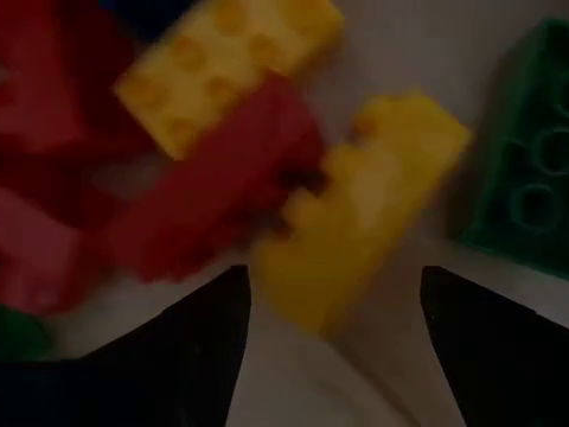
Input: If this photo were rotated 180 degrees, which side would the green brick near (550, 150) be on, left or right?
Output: Left
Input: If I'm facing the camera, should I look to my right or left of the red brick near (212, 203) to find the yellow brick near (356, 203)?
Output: Left
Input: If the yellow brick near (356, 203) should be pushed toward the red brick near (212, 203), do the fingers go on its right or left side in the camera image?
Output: Right
